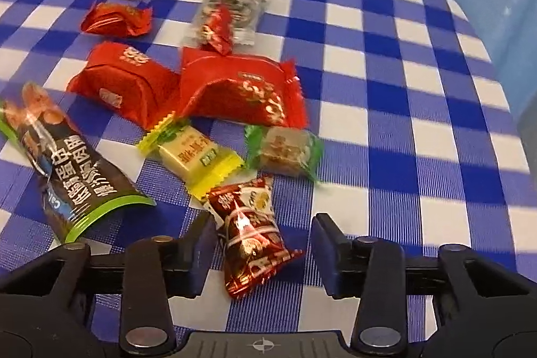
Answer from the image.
- From where this photo was taken, how far away is the green packet at (274, 148)? No need to be exact. Spell it out.
- Nineteen centimetres
- will need to grip the green packet at (274, 148), how wide is it
No need to be exact. Spell it out.
- Two centimetres
- How far should the jaws open to grab the red pouch at (244, 88)? No need to be exact. Spell it out.
- Three centimetres
- What's the biggest dimension of the red pouch at (244, 88)? No need to be exact. Spell it out.
- Six centimetres
- Please give distance of the green packet at (274, 148) from the red pouch at (244, 88). No need to be exact. Spell it out.
- Three centimetres
- How big is the green packet at (274, 148) along its longest side? No need to be exact. Spell it out.
- Four centimetres
